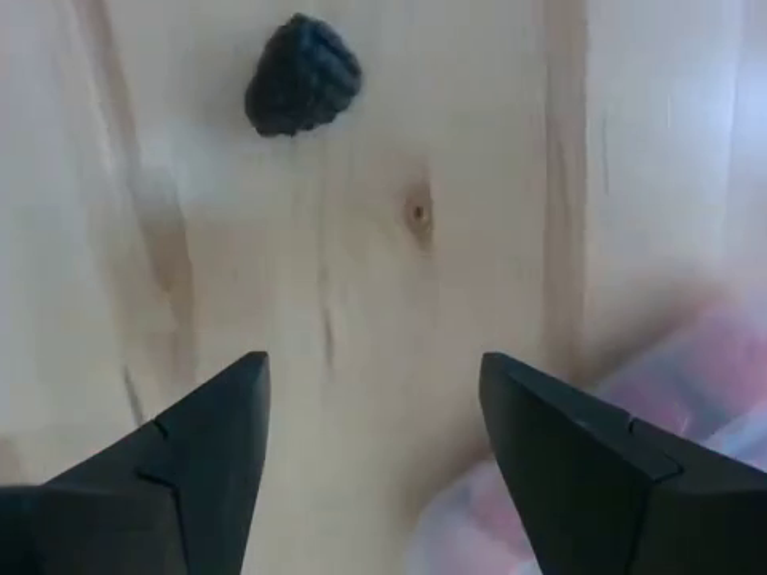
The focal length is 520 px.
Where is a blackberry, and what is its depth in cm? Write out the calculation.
Pixel: (302, 75)
Opposite edges: (249, 119), (344, 43)
Size in the image = √((344 − 249)² + (119 − 43)²) = 122 px
Physical size ≈ 2.8 cm
Distance from the camera = focal length × physical size / size in the image = 520 × 2.8 / 122 = 11.9 cm
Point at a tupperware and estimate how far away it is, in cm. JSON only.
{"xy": [726, 417], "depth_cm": 16.2}
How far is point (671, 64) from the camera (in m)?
0.136
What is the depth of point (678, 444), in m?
0.067
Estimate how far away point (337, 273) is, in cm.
13.8
